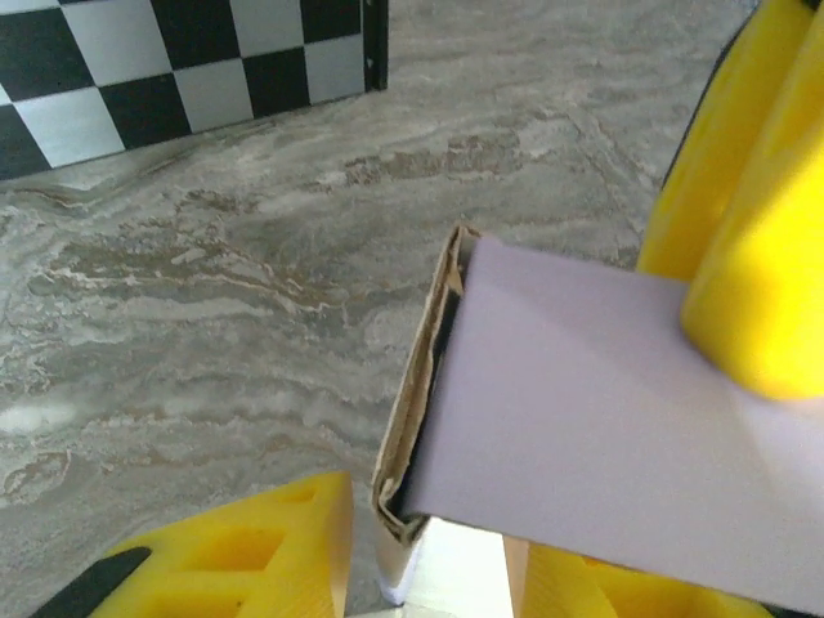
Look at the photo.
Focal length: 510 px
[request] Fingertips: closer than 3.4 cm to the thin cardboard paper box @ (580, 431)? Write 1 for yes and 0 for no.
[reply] 0
